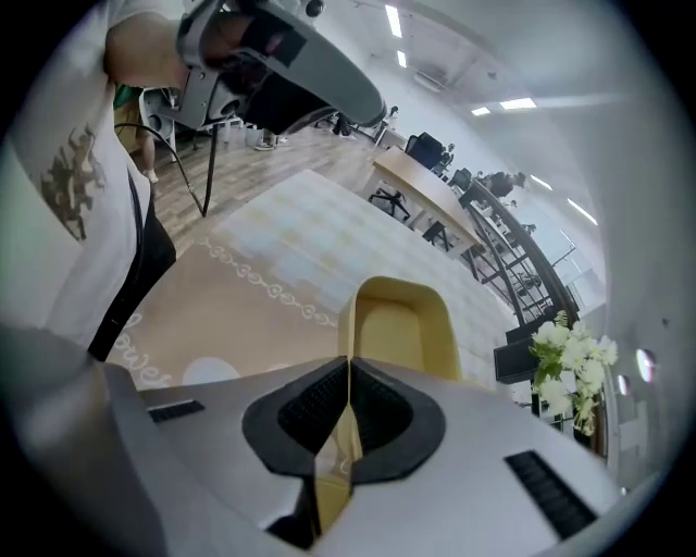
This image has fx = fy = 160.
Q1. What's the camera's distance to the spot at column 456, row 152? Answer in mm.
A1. 3589 mm

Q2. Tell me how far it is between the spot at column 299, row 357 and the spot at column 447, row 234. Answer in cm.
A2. 182.8 cm

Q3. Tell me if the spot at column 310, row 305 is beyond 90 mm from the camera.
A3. yes

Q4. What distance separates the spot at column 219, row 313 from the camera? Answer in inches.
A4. 6.0 in

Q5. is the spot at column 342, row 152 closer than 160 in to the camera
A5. yes

